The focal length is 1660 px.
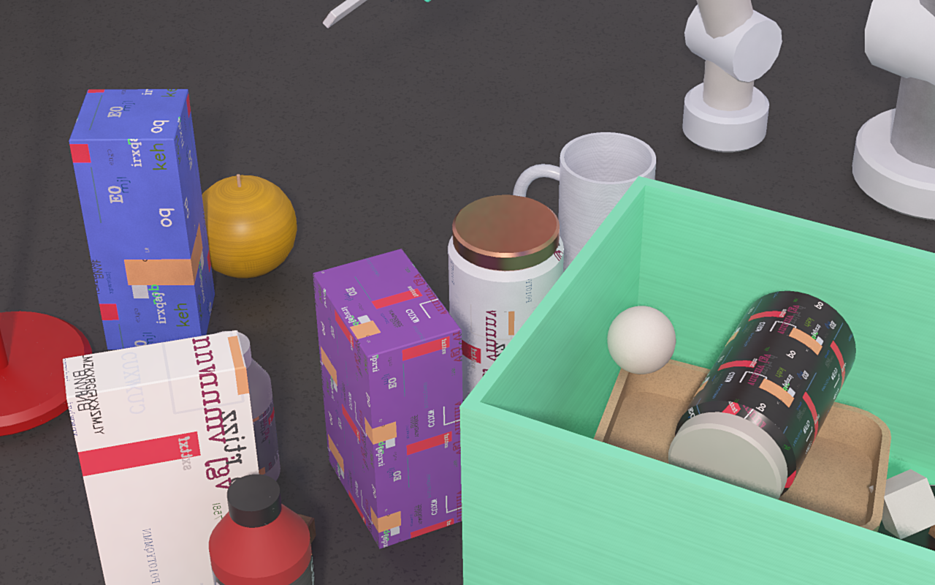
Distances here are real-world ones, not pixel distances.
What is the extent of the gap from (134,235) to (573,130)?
1.509ft

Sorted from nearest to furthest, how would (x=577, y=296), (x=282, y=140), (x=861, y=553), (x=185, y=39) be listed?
1. (x=861, y=553)
2. (x=577, y=296)
3. (x=282, y=140)
4. (x=185, y=39)

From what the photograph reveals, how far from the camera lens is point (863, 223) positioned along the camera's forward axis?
135.7 cm

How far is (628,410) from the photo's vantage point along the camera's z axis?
1.051m

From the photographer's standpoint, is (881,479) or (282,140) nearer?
(881,479)

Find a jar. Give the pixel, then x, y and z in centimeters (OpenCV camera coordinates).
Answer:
[767, 394], at (17.2, 5.8, 95.1)

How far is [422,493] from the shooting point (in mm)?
1061

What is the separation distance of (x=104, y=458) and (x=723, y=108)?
0.694m

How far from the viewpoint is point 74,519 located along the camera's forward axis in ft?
3.602

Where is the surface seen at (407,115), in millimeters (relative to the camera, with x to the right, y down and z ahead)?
(-54, -160, 1500)

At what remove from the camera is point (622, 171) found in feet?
4.259

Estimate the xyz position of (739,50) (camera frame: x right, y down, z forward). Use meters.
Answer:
(0.226, -0.201, 1.379)

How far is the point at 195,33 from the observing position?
1628 millimetres

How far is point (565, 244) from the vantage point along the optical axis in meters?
1.283

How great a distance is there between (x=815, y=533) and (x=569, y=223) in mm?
459

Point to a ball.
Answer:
(641, 340)

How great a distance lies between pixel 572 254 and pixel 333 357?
29.1 cm

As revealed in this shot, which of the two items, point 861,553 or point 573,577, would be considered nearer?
point 861,553

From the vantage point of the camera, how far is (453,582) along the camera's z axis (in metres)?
1.050
